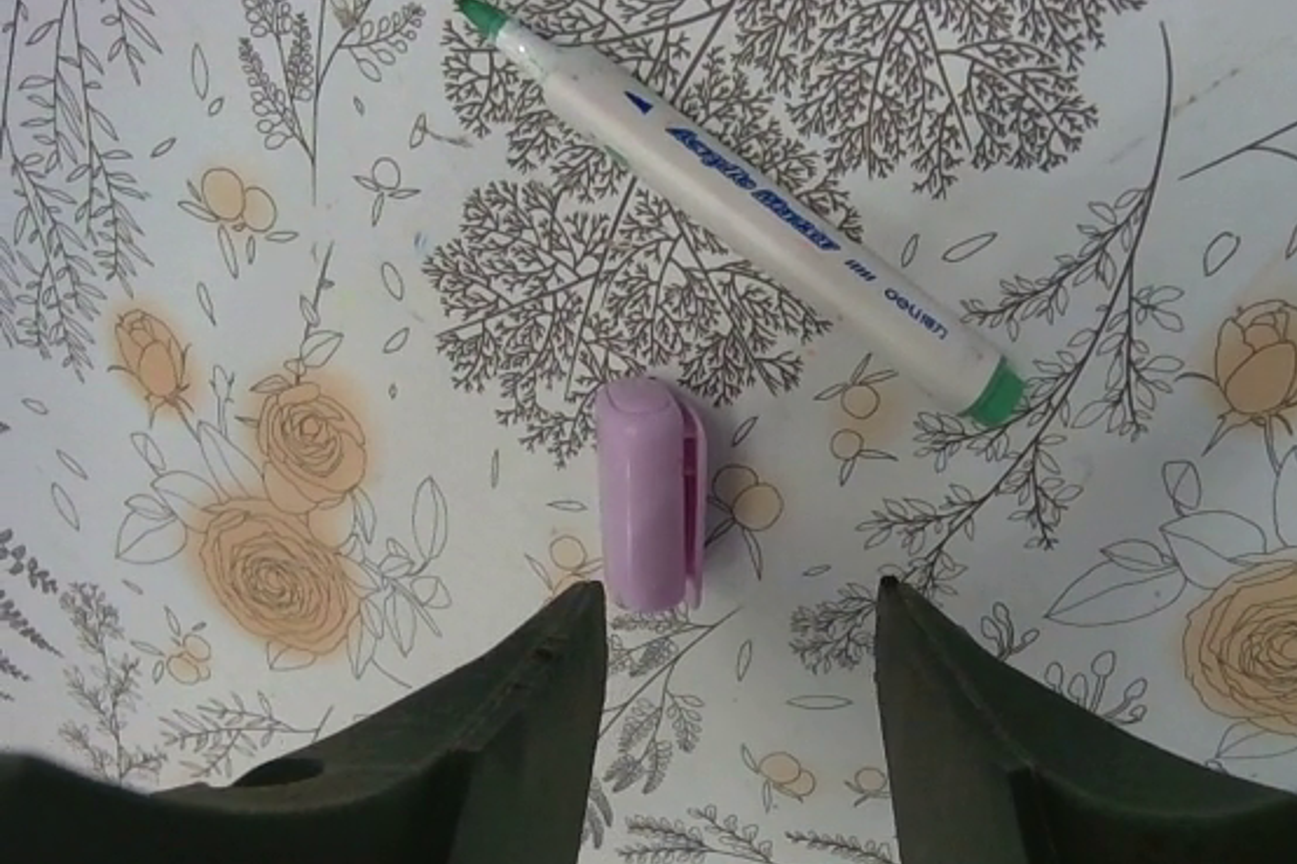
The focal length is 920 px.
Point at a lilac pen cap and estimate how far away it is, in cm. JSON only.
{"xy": [649, 490], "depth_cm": 16.5}
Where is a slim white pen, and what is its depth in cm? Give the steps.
Position in the image: (738, 209)
Edge pixels: (716, 233), (761, 173)
Apparent size = sqrt((761 - 716)**2 + (233 - 173)**2) = 75 px
Real size ~ 1.2 cm
Distance from the camera = focal length * real size / apparent size = 920 * 1.2 / 75 = 14.7 cm
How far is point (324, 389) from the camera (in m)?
0.193
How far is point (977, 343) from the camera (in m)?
0.153
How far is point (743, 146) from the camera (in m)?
0.154
